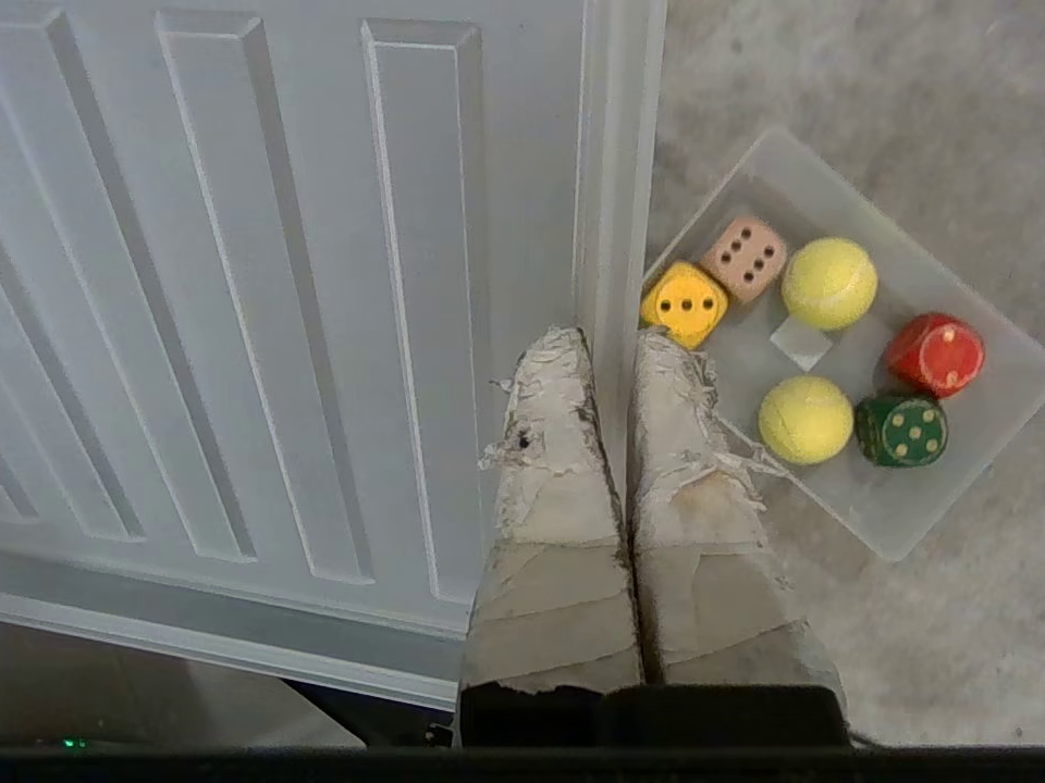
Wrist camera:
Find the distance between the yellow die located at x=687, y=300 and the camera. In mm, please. Approximately 489 mm
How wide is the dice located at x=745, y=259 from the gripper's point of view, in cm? Approximately 4.9 cm
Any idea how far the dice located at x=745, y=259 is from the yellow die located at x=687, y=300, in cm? Approximately 4.8 cm
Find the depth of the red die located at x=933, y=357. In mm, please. Approximately 484 mm
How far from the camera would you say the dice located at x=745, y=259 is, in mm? Approximately 484 mm
